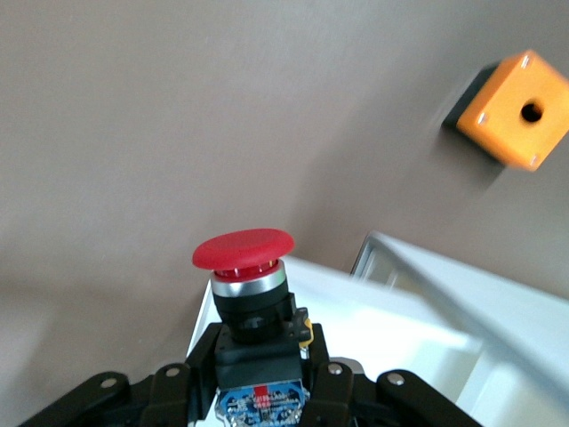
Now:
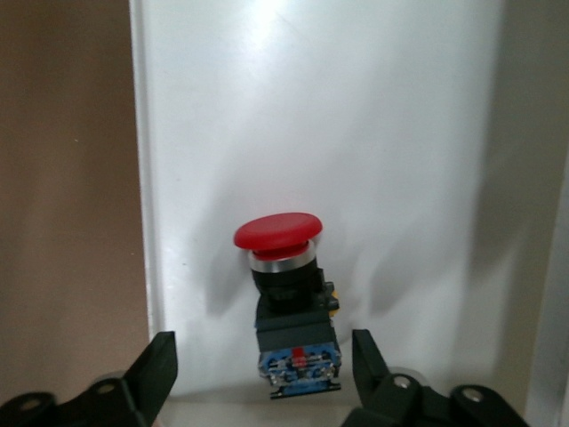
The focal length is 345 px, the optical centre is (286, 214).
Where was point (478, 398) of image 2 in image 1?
on the gripper
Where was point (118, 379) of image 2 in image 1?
on the gripper
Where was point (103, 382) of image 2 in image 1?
on the gripper
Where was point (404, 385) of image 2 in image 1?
on the gripper
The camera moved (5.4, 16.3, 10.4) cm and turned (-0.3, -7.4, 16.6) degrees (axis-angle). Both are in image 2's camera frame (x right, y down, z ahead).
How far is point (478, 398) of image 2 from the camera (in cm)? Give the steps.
Match in image 1: it moves with the camera, so can't triangulate
Depth by eye: about 9.6 cm
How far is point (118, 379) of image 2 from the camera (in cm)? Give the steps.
Match in image 1: it moves with the camera, so can't triangulate
Depth by eye: about 11.3 cm
